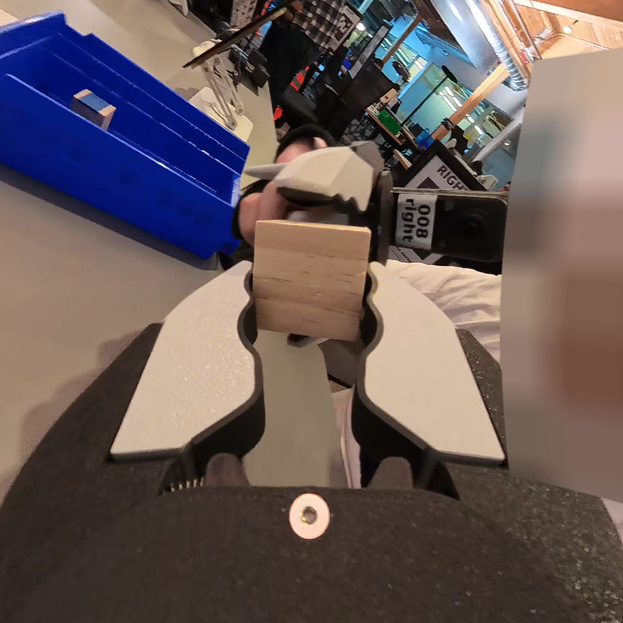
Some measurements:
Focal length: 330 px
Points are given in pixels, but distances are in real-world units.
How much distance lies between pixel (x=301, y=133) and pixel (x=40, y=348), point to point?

roughly 26.4cm

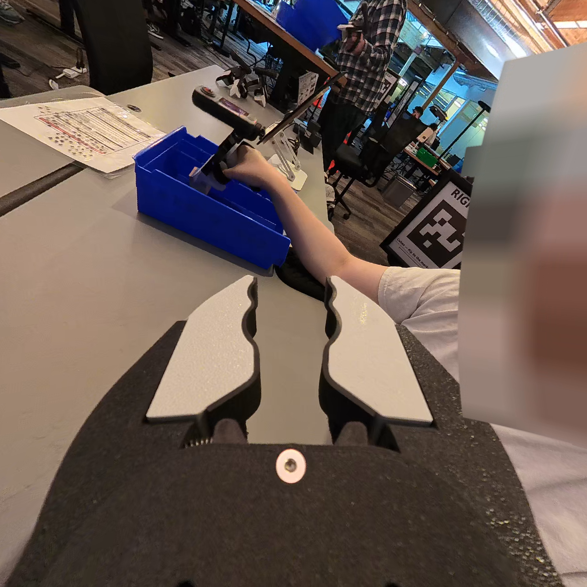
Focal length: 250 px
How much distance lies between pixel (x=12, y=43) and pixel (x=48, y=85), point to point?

roughly 51.2cm

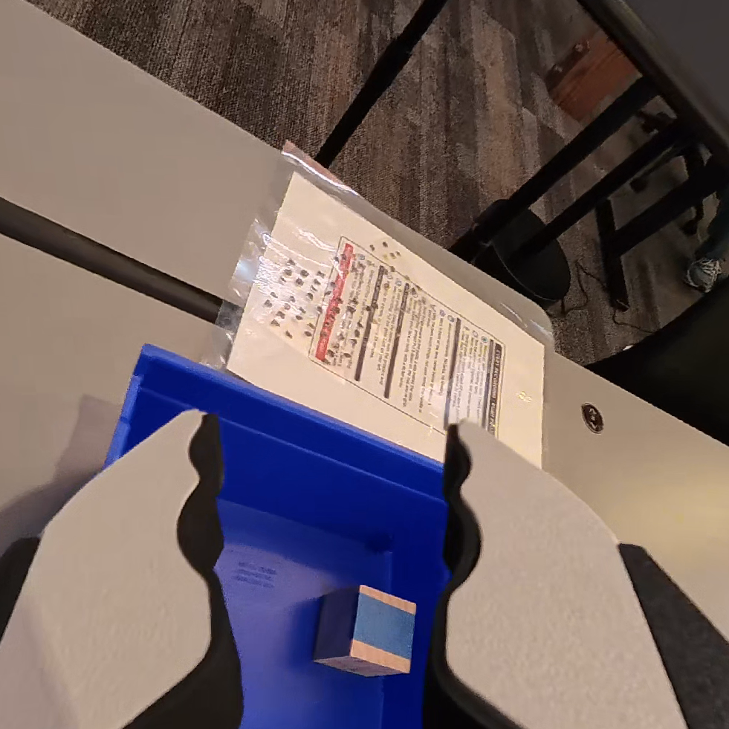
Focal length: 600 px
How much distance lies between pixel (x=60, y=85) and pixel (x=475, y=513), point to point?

roughly 42.2cm

